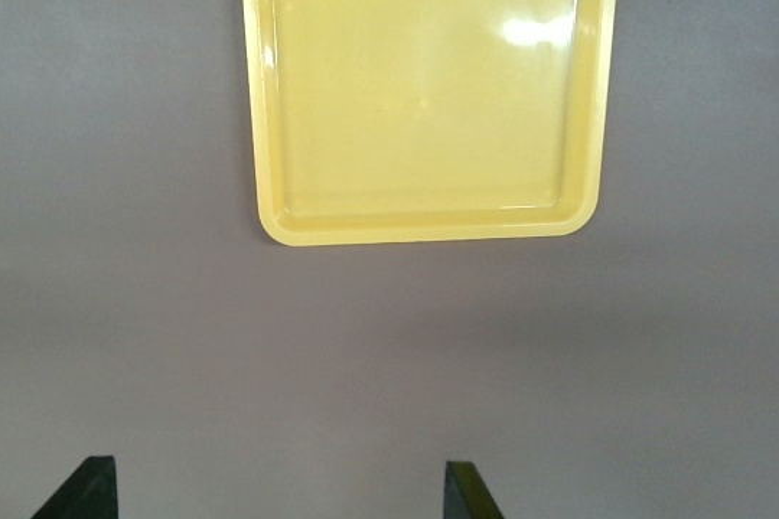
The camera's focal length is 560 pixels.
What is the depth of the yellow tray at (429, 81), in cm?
52.7
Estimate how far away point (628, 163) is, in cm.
56.0
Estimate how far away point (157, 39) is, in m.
0.532
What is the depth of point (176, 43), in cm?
53.3
